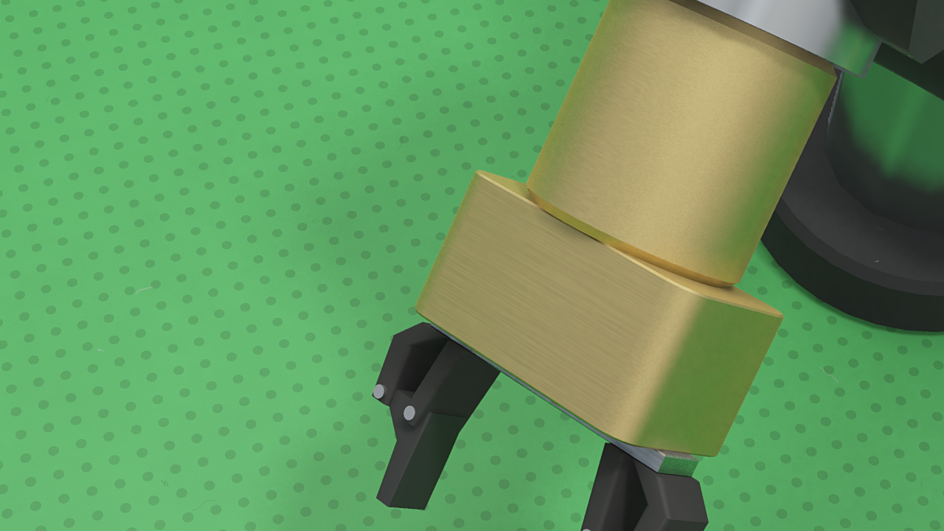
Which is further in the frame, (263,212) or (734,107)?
(263,212)

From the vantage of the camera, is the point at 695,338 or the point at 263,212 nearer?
the point at 695,338

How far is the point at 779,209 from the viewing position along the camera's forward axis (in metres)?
0.79

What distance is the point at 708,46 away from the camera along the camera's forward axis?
1.708ft

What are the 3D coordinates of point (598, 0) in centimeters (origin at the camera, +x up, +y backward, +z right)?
(12.7, -90.1, 6.0)

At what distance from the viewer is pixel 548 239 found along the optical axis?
1.792ft

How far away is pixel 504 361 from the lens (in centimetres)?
54.9

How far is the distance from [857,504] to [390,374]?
0.24 m

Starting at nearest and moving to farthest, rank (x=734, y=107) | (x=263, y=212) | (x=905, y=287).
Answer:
(x=734, y=107) → (x=905, y=287) → (x=263, y=212)

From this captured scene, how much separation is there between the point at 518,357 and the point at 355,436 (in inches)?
9.02

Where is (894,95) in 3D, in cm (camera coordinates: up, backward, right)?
(6.6, -73.3, 16.4)

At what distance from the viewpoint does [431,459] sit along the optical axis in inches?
23.63

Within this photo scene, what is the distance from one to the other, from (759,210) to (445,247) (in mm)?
96

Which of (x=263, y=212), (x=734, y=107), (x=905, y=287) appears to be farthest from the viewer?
(x=263, y=212)

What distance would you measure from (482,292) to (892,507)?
0.872 ft

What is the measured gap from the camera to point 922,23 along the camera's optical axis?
0.52 m

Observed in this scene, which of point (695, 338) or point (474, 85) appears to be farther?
point (474, 85)

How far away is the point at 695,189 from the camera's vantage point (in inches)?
20.75

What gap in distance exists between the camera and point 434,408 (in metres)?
0.59

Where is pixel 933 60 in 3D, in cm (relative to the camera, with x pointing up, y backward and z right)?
(7.4, -68.7, 16.8)

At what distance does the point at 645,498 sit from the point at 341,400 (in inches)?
9.54

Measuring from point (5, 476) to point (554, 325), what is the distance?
0.30 meters

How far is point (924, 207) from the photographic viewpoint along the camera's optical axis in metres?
0.77
